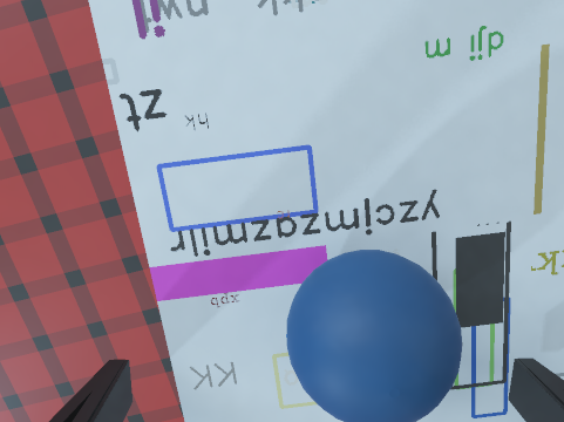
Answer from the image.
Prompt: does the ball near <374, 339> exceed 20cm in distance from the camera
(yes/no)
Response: No

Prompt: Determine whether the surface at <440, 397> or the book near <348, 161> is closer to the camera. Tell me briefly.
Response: The surface at <440, 397>.

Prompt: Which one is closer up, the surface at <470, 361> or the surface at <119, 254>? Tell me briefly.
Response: I'd say the surface at <470, 361>.

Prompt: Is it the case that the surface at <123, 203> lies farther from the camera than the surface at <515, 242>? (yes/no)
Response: Yes

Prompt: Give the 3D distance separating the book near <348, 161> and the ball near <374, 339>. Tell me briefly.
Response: Around 4.6cm, point to point.

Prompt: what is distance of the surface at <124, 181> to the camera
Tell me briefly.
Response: Maybe 14.3cm.

